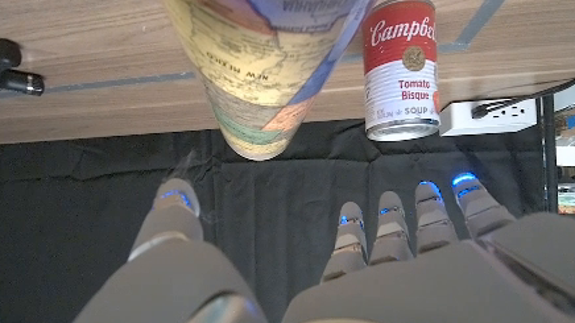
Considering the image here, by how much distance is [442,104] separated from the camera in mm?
535

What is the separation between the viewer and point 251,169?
747 mm

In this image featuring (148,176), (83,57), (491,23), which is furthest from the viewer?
(148,176)

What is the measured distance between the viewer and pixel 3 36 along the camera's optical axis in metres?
0.307

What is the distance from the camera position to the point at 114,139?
32.22 inches

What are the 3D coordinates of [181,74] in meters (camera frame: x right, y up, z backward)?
(-0.135, 0.101, -0.394)

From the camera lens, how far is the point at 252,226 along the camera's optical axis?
0.751 metres

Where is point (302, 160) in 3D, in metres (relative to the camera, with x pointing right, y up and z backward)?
(0.039, 0.001, -0.722)

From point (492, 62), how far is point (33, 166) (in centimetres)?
112.8

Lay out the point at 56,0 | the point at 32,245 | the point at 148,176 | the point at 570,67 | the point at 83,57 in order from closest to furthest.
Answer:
the point at 56,0 → the point at 83,57 → the point at 570,67 → the point at 148,176 → the point at 32,245

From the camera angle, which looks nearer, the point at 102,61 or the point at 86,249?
the point at 102,61

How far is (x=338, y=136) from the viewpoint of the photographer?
70.3 centimetres

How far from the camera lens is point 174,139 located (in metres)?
0.783

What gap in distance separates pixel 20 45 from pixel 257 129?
279 millimetres

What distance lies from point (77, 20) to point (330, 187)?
54.6 cm

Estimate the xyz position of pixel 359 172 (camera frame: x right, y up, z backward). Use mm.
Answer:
(173, -25, -690)

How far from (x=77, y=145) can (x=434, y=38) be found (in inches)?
36.38

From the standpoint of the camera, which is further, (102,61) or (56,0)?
(102,61)

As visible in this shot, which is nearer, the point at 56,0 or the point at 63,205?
the point at 56,0

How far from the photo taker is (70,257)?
0.874 m

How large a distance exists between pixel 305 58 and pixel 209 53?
0.042m

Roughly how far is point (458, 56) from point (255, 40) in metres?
0.337

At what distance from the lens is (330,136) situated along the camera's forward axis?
707 mm
